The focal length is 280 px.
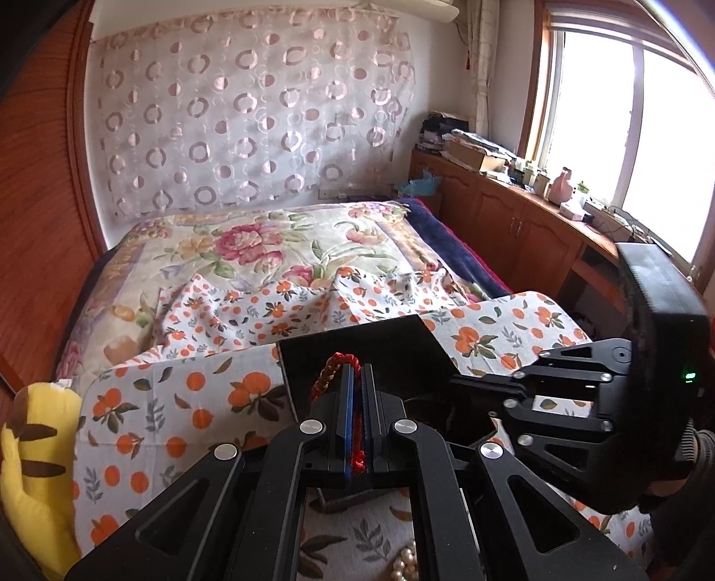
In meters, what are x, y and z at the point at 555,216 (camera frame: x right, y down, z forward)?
(0.966, -0.424, 1.033)

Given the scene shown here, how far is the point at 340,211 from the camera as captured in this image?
1221 millimetres

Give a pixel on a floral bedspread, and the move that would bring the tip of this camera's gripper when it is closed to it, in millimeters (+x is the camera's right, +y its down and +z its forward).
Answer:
[250, 250], offset (-382, -230, 797)

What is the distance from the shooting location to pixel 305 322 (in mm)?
679

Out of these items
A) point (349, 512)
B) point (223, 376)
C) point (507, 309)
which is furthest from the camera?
point (507, 309)

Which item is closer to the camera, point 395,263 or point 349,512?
point 349,512

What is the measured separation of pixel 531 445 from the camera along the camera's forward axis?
103 mm

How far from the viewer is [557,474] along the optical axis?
0.082 metres

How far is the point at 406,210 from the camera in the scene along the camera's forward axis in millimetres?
1308

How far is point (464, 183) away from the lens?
62.05 inches

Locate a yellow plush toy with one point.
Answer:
(35,469)

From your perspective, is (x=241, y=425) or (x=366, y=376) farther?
(x=241, y=425)

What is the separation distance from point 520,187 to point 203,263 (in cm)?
173.2

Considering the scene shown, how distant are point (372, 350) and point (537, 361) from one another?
0.455ft

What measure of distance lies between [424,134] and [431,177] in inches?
17.75

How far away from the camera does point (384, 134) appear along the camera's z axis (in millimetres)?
1772

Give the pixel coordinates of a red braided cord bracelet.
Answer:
(333, 373)

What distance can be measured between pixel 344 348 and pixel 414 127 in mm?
2193

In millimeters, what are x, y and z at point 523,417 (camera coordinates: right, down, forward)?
(90, 61, 120)

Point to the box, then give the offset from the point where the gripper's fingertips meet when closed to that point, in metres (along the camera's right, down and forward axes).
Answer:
(380, 352), offset (0.021, 0.009, 0.115)

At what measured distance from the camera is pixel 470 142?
4.697 ft
